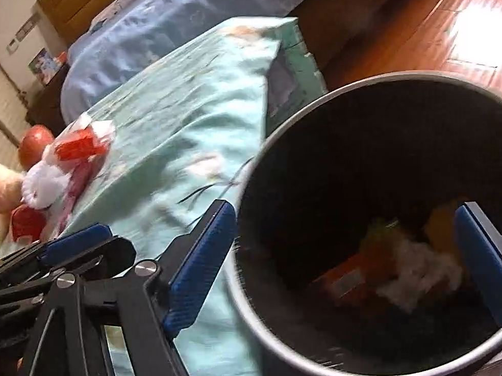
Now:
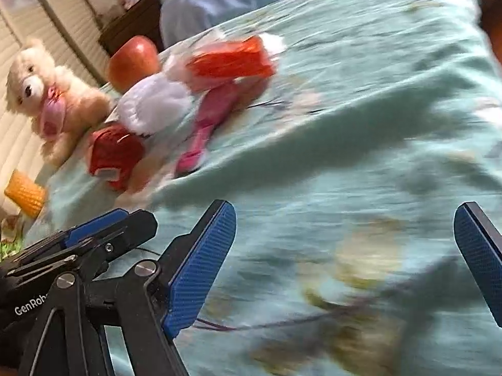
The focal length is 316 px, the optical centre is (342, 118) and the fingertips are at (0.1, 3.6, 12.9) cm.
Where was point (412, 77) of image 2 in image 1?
[160, 145]
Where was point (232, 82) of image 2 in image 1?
[87, 161]
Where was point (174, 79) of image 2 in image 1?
[51, 164]
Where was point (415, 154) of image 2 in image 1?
[151, 204]
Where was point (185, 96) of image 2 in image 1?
[61, 175]
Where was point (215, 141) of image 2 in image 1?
[76, 207]
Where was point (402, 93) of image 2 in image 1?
[147, 160]
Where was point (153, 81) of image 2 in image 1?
[39, 167]
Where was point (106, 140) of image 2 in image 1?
[18, 215]
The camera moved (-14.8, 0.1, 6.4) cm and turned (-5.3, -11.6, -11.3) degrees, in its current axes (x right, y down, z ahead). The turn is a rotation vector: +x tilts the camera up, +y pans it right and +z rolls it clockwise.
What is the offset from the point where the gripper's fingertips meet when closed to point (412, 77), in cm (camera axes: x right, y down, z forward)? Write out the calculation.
Match in image 1: (160, 145)
Lens distortion: too large to triangulate
Estimated depth ≈ 19.6 cm
Right of the camera ≈ 4.5 cm
Down from the camera ≈ -2.6 cm
From the fingertips = (right, down, depth) - fingertips = (4.5, -2.6, 19.6) - (0.1, 3.6, 12.9) = (4.4, -6.2, 6.7) cm
If I closed now, would that point be between the fingertips? no
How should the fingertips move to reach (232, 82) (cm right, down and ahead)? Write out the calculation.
Match in image 1: (87, 161)
Lens distortion: too large to triangulate
Estimated depth ≈ 28.0 cm
Right of the camera ≈ -10.2 cm
Down from the camera ≈ -3.3 cm
From the fingertips = (right, down, depth) - fingertips = (-10.2, -3.3, 28.0) - (0.1, 3.6, 12.9) = (-10.3, -6.9, 15.1) cm
If I closed now, would that point be between the fingertips? no
